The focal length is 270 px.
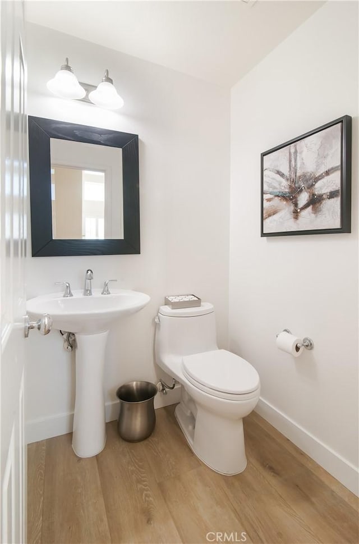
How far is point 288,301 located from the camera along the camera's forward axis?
63.1 inches

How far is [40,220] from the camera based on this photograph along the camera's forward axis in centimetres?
150

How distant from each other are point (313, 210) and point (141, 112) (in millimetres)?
1248

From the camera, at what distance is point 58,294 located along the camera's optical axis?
5.02 ft

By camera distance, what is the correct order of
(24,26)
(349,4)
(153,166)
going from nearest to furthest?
(24,26) → (349,4) → (153,166)

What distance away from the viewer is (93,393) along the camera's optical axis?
1463 mm

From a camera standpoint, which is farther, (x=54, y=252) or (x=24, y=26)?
(x=54, y=252)

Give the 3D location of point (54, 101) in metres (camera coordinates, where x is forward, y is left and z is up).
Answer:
(1.51, 0.71, 0.97)

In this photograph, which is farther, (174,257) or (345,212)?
(174,257)

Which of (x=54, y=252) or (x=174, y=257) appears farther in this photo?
(x=174, y=257)

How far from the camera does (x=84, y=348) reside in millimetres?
1433

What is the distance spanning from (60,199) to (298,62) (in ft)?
5.08

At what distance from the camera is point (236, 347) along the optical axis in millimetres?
2072

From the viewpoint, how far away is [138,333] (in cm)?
182

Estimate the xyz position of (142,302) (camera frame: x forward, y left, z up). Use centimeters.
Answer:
(139, 20, -16)

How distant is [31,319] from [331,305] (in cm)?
148

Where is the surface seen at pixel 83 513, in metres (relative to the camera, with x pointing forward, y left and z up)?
(1.15, 0.42, -1.05)

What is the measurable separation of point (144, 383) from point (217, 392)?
68 cm

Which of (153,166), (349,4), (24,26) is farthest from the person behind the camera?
(153,166)

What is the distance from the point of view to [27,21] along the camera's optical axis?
145 cm

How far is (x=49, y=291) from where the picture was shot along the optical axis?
1.55 m

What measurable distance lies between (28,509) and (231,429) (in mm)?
974

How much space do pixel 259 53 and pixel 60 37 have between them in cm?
119
